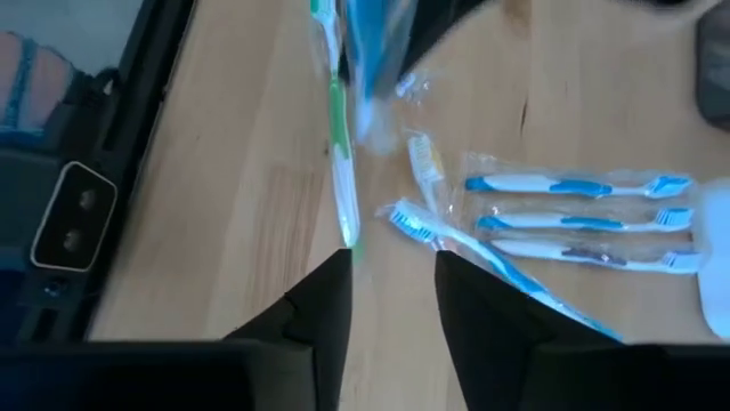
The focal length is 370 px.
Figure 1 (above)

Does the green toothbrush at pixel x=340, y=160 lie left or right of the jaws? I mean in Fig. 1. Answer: left
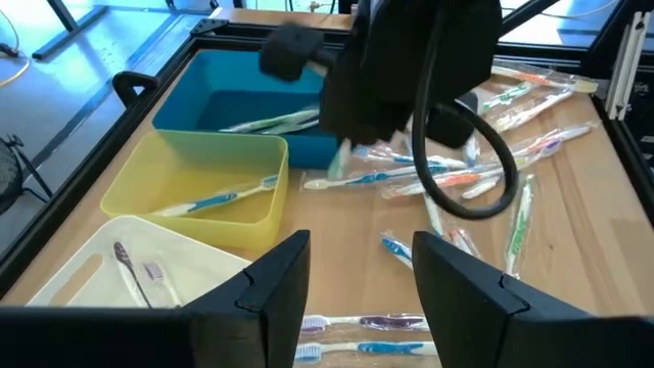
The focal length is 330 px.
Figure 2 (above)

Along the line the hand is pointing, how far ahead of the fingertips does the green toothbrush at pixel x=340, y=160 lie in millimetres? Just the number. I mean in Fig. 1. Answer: 121
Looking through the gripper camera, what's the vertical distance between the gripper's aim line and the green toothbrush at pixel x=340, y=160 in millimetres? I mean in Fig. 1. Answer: up 2
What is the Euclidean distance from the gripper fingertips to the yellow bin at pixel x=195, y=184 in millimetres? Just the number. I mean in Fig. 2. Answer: 383
